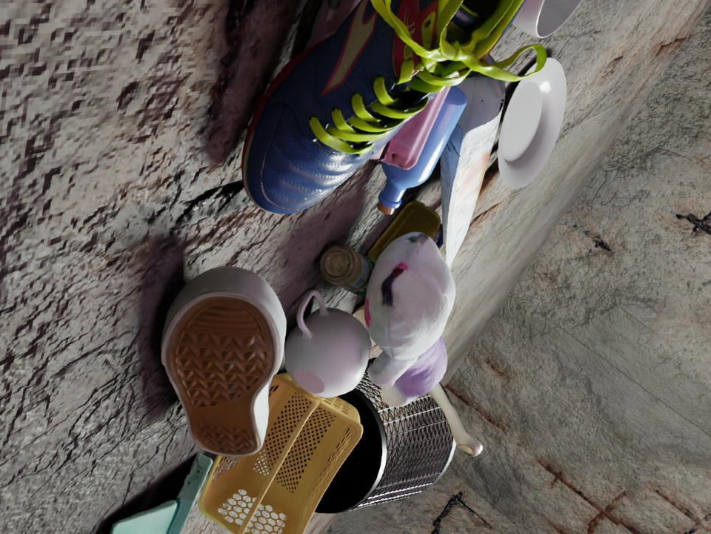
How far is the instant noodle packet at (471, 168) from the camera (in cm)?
73.6
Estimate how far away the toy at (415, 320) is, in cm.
72.0
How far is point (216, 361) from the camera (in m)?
0.501
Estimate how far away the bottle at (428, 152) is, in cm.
60.8
